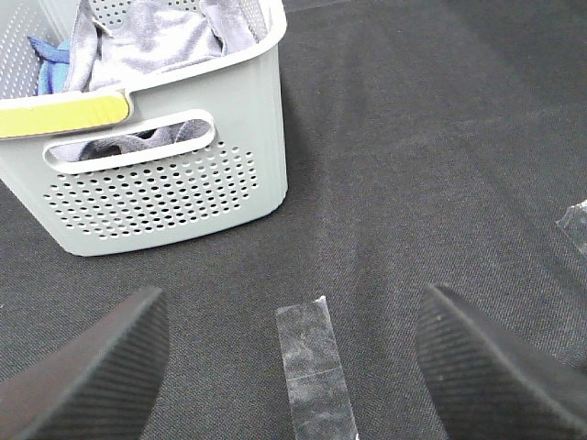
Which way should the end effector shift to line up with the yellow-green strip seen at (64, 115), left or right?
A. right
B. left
B
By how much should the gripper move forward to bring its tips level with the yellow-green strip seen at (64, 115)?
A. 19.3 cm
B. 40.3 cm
A
